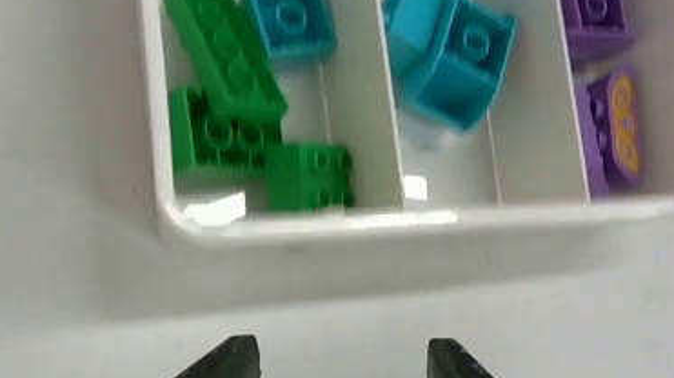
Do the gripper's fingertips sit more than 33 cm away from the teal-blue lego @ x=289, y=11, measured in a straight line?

No

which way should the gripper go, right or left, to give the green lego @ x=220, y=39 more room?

right

